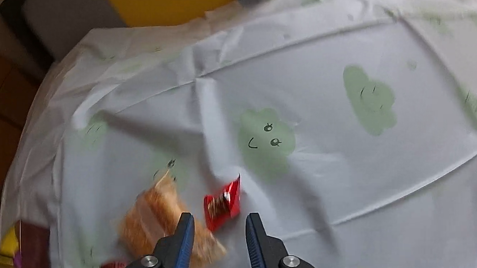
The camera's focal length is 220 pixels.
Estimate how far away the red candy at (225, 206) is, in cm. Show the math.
Physical size ≈ 1.7 cm
Edges: (218, 194), (233, 218)
Size in pixels = √((233 − 218)² + (218 − 194)²) = 28 px
Depth = focal length × physical size ÷ size in pixels = 220 × 1.7 ÷ 28 = 13.4 cm
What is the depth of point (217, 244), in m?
0.129
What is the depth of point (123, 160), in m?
0.198
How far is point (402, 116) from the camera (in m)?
0.114
